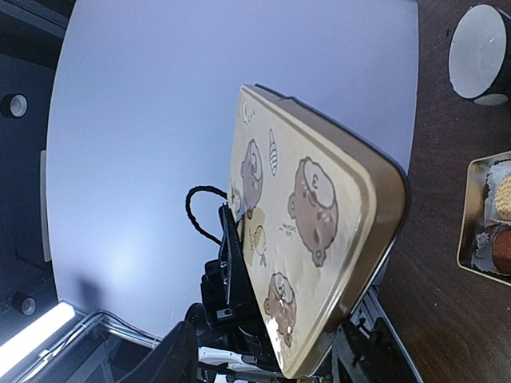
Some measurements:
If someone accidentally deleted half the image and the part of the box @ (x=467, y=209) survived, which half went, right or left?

left

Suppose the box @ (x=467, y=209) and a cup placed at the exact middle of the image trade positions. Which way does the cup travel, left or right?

right

